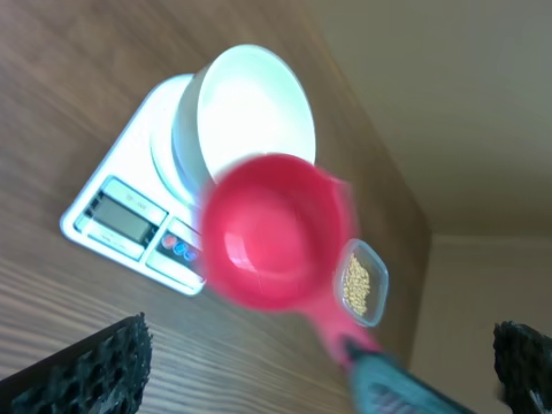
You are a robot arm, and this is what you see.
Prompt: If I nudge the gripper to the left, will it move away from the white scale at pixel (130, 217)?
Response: no

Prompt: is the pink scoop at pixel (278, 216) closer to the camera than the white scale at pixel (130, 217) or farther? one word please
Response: closer

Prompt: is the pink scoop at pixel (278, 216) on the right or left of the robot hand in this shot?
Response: left

